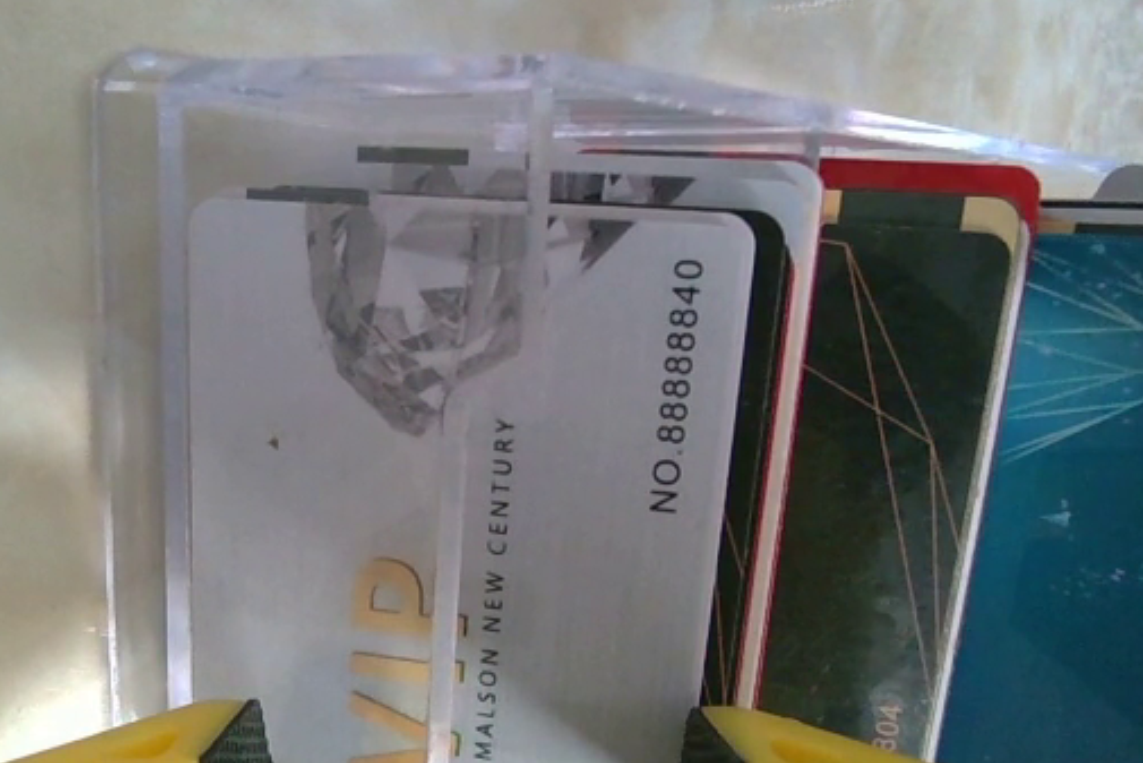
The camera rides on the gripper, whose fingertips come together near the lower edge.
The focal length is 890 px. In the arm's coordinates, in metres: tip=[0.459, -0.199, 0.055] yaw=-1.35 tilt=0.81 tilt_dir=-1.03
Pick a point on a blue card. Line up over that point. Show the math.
Blue card: pixel (1094, 533)
Where the gripper would land: (474, 747)
Error right in the picture ≈ 0.071 m
Error up in the picture ≈ 0.016 m
Picture right, in the arm's axes = (cos(yaw), sin(yaw)) = (cos(-1.35), sin(-1.35)) = (0.219, -0.976)
Picture up, in the arm's axes = (-sin(yaw), cos(yaw)) = (0.976, 0.219)
Move = error right × picture right + error up × picture up = 0.071 × (0.219, -0.976) + 0.016 × (0.976, 0.219) = (0.031, -0.066) m
New position = tip + move = (0.459, -0.199) + (0.031, -0.066) = (0.490, -0.265) m
Distance to move = √(0.031² + (-0.066)²) = 0.073 m
Lined up before moving (within 0.02 m)? 0.073 ≥ 0.02, so no
